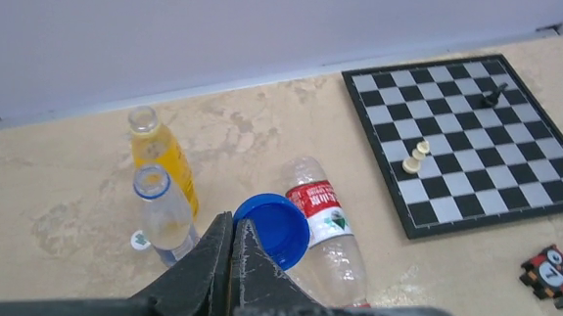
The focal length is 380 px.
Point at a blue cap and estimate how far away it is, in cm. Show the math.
Location: (281, 224)
Edges: (246, 201), (304, 250)
Size in the image = √((304 − 246)² + (250 − 201)²) = 76 px
Real size ≈ 3.1 cm
Depth = focal length × real size ÷ size in the image = 380 × 3.1 ÷ 76 = 15.5 cm
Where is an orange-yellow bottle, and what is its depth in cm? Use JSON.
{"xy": [155, 144], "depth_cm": 38.5}
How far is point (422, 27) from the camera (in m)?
0.711
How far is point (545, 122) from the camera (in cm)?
62.3
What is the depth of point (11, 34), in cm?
52.7
